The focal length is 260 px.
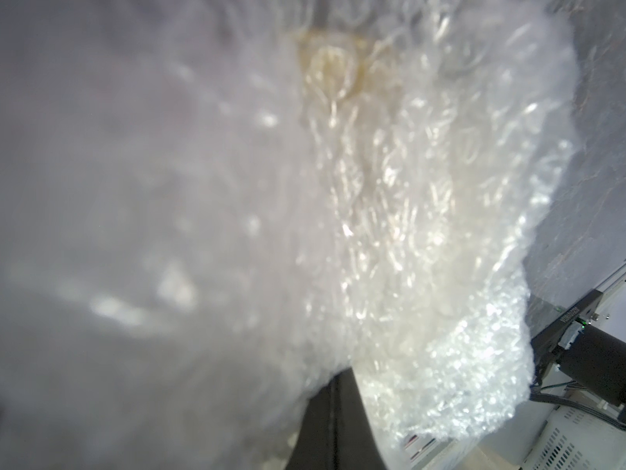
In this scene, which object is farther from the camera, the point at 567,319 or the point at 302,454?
the point at 567,319

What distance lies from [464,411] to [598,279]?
1.177 ft

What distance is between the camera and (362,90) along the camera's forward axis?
0.194 ft

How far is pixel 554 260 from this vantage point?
0.202 meters

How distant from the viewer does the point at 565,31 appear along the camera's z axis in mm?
99

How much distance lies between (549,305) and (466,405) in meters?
0.200

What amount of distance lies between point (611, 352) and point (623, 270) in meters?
0.251

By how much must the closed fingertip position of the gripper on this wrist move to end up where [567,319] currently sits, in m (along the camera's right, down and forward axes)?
(0.274, 0.037, 0.181)

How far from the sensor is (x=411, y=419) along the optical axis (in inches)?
4.55

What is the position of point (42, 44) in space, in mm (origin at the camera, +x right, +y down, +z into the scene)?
(-44, -29, 45)

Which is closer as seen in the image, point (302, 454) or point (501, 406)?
point (302, 454)

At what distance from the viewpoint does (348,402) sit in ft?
0.244

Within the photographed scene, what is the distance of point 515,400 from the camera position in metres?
0.129

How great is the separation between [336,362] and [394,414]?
0.048m

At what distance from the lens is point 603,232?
0.252 m

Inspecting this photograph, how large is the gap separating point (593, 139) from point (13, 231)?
0.854 feet

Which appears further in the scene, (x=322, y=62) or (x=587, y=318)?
(x=587, y=318)

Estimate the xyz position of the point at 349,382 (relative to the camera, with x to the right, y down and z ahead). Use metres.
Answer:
(0.012, 0.043, 0.082)

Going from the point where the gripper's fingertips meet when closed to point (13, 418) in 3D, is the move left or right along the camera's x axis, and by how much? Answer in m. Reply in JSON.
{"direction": "left", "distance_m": 0.071}

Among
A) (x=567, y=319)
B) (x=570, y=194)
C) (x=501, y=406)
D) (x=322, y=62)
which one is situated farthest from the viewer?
(x=567, y=319)

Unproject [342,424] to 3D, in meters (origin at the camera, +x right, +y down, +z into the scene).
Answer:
(0.008, 0.045, 0.068)

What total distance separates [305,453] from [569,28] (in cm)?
16.8

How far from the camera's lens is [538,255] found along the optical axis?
0.588 ft

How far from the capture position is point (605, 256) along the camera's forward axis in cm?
30.1

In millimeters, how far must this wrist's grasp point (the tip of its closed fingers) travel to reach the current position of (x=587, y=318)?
383

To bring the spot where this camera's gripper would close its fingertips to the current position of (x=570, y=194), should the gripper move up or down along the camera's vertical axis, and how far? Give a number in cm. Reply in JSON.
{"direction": "up", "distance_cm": 7.4}

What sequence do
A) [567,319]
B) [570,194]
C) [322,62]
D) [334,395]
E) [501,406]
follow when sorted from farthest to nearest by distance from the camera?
[567,319], [570,194], [501,406], [334,395], [322,62]
